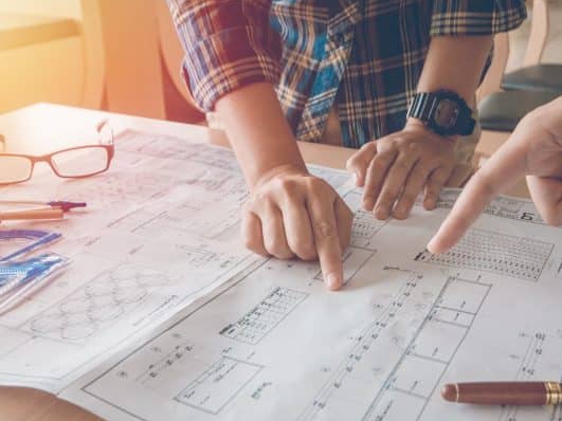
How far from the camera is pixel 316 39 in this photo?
2.70 feet

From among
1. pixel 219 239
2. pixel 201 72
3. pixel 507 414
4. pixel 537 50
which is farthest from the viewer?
pixel 537 50

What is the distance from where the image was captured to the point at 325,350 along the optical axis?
0.40m

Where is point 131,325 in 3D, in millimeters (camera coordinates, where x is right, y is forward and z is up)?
(-102, 445, -79)

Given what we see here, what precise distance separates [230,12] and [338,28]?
0.15 m

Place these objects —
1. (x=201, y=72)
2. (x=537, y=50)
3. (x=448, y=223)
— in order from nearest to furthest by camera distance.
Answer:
(x=448, y=223), (x=201, y=72), (x=537, y=50)

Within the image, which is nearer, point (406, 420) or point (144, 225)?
point (406, 420)

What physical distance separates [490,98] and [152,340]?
48.6 inches

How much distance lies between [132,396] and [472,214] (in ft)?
0.76

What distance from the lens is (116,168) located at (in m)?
0.76

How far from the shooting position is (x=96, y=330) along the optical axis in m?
0.44

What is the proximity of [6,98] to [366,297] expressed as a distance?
1.65m

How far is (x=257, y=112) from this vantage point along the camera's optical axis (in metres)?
0.68

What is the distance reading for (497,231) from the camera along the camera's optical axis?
556 mm

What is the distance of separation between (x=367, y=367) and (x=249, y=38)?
0.46 metres

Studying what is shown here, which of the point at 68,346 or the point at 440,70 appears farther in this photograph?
the point at 440,70

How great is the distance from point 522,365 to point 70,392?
267 mm

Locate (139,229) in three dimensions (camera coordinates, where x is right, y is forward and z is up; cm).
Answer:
(-13, 60, -2)

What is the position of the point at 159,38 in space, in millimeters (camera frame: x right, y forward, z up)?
(-406, 2192, 576)

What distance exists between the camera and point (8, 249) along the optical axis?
571 millimetres

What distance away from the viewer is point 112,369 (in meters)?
0.40

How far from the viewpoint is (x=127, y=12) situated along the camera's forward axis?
2075mm
